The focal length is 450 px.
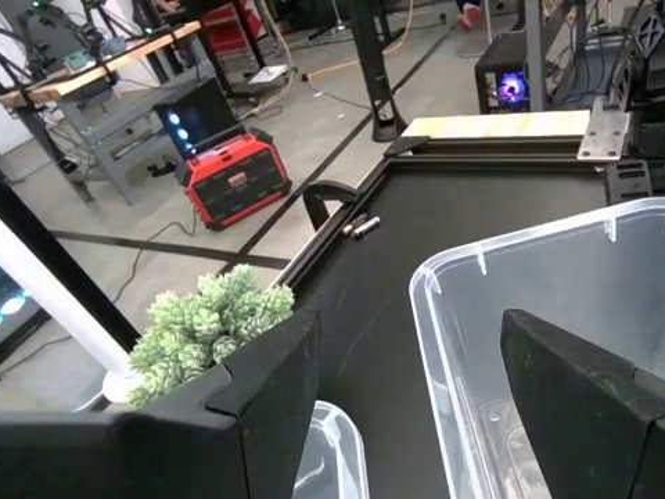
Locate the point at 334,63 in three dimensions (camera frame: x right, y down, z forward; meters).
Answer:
(0.030, -1.826, 4.415)

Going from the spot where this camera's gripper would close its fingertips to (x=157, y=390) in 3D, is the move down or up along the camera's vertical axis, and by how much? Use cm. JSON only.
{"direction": "down", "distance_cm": 8.6}

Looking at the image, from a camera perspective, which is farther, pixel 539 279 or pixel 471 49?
pixel 471 49

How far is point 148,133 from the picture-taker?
11.406 feet

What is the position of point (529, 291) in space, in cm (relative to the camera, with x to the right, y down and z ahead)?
(13.9, 3.0, 30.3)

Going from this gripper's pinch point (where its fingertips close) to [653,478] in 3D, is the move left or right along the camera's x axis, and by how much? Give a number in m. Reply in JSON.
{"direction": "right", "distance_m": 0.021}

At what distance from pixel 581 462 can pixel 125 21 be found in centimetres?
411.3

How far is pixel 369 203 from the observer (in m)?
0.685

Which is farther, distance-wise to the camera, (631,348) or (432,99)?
(432,99)

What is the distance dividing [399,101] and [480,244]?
3117 mm

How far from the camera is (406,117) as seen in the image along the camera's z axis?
2.929 m

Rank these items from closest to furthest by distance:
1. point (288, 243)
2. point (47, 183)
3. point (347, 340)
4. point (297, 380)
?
point (297, 380)
point (347, 340)
point (288, 243)
point (47, 183)

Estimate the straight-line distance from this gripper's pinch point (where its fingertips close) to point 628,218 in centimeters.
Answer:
24.3

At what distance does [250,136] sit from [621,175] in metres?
2.272

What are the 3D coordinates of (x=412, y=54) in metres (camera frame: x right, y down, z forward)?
(0.724, -1.756, 3.998)

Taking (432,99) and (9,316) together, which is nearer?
(9,316)

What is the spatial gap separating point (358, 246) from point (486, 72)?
187.9cm

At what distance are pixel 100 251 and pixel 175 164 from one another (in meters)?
0.942

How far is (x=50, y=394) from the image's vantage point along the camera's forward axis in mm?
1934

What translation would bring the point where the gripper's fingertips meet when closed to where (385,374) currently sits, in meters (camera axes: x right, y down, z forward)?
(0.032, 0.102, 0.323)

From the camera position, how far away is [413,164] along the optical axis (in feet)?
2.365

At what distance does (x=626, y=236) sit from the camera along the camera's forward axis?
0.917 ft

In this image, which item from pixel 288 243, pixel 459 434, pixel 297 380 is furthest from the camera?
pixel 288 243

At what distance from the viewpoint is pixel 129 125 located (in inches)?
127.02

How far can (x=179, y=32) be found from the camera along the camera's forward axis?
10.922 ft

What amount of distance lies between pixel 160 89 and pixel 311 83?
1.400 meters

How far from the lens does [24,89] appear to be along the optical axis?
2915mm
